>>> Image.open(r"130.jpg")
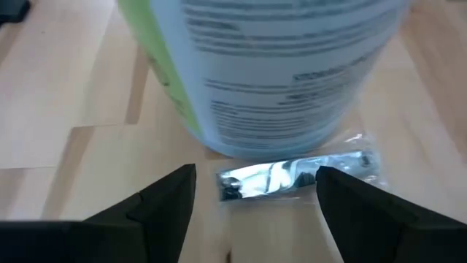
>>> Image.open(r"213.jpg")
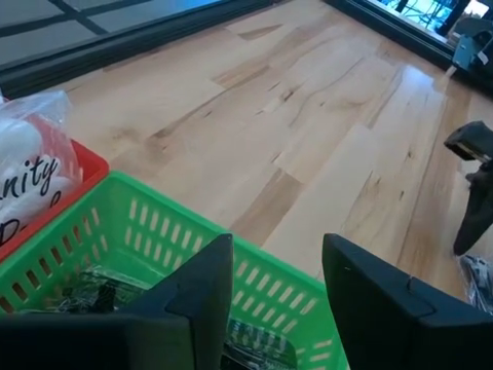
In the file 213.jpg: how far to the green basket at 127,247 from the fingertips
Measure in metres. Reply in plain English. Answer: 0.133 metres from the fingertips.
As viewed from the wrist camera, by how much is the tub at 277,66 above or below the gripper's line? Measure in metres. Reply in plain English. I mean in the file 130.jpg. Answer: Shift 0.050 metres up to line up.
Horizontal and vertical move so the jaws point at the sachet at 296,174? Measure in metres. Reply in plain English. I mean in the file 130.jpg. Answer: I'd say 0.022 metres right and 0.006 metres down.
